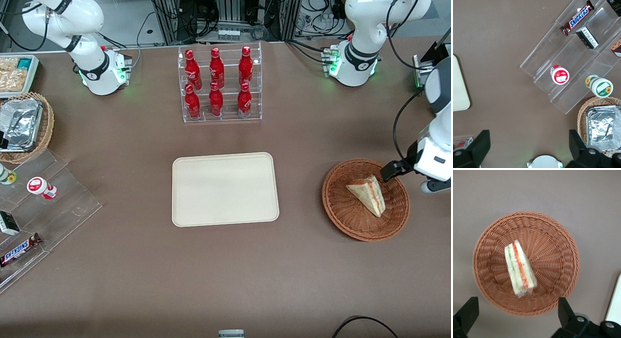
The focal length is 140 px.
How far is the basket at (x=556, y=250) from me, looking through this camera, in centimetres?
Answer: approximately 40.7 cm
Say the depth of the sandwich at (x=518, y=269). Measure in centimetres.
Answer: approximately 32.2 cm
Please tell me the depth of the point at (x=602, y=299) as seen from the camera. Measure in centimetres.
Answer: approximately 44.7 cm
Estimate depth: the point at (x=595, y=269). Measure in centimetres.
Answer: approximately 43.4 cm
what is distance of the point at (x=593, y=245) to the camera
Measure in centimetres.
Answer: approximately 42.5 cm
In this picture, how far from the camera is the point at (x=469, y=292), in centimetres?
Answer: approximately 42.3 cm
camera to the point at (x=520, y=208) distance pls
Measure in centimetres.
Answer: approximately 40.1 cm
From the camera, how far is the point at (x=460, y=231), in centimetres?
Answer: approximately 40.0 cm
